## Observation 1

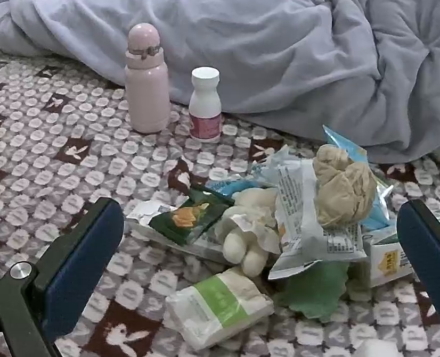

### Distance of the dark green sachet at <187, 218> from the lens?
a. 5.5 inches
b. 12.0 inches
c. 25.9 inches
b. 12.0 inches

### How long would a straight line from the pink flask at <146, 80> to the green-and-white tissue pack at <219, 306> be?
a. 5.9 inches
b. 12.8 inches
b. 12.8 inches

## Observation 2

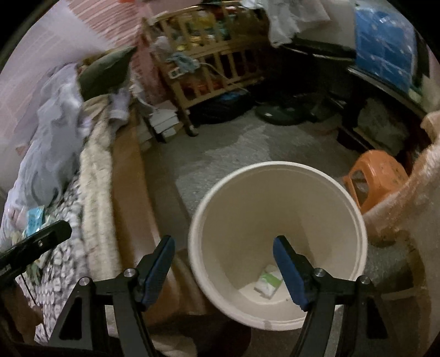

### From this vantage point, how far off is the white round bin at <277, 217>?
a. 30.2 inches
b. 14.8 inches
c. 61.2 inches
b. 14.8 inches

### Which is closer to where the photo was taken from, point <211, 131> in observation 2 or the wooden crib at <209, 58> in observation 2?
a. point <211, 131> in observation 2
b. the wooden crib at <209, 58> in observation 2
b. the wooden crib at <209, 58> in observation 2

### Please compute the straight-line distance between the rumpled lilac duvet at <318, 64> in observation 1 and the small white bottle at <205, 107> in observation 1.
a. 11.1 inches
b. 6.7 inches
b. 6.7 inches

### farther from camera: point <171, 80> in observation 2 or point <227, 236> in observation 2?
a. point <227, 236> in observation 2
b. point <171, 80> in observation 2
b. point <171, 80> in observation 2

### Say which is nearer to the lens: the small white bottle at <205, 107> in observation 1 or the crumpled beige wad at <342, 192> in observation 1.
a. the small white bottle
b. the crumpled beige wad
b. the crumpled beige wad

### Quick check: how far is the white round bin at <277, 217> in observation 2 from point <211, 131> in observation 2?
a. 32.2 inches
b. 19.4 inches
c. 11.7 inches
a. 32.2 inches

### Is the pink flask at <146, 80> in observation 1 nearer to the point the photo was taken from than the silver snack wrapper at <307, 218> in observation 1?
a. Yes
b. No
b. No

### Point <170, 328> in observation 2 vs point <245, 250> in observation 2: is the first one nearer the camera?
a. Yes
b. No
a. Yes

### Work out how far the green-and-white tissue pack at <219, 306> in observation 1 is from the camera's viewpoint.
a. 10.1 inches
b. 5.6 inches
a. 10.1 inches

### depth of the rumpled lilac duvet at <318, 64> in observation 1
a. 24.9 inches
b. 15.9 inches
b. 15.9 inches

